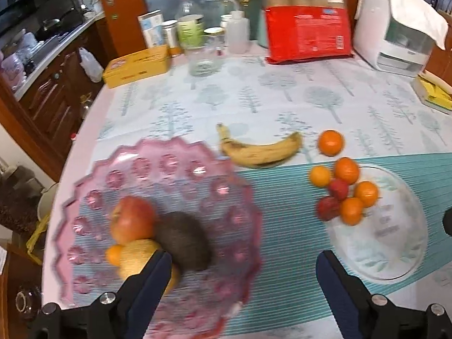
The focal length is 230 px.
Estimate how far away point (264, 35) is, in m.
0.530
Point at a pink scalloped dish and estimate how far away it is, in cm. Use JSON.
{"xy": [155, 181], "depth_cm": 30.9}
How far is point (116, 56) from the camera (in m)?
1.625
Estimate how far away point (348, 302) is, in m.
0.074
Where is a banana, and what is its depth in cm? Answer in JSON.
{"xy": [261, 152], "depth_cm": 32.6}
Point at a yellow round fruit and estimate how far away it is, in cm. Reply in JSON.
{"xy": [137, 258], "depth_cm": 20.8}
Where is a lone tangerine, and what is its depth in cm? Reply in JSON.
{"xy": [331, 142], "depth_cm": 33.6}
